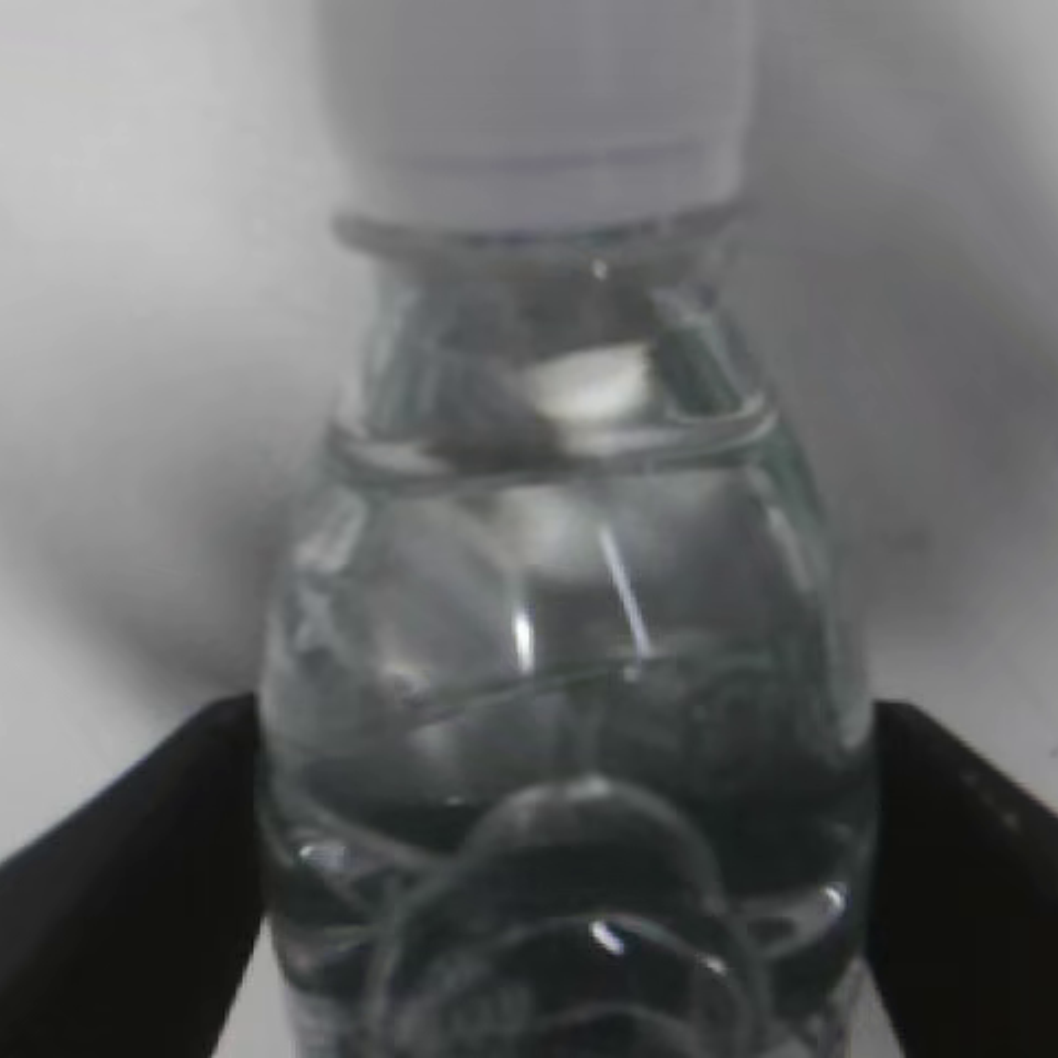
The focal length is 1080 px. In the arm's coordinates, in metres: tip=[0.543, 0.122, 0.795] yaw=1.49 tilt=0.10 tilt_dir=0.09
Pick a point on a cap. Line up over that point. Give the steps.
Cap: at (530, 89)
Spot straight below the gripper: (551, 648)
Offset right in the picture ≈ -0.003 m
Offset up in the picture ≈ 0.069 m
Picture right, in the arm's axes = (cos(yaw), sin(yaw)) = (cos(1.49), sin(1.49)) = (0.081, 0.997)
Picture up, in the arm's axes = (-sin(yaw), cos(yaw)) = (-0.997, 0.081)
Move = offset right × picture right + offset up × picture up = -0.003 × (0.081, 0.997) + 0.069 × (-0.997, 0.081) = (-0.069, 0.003) m
New position = tip + move = (0.543, 0.122) + (-0.069, 0.003) = (0.474, 0.125) m
Length of the move = √((-0.069)² + 0.003²) = 0.069 m
Lined up before the move (within 0.02 m)? 0.069 ≥ 0.02, so no
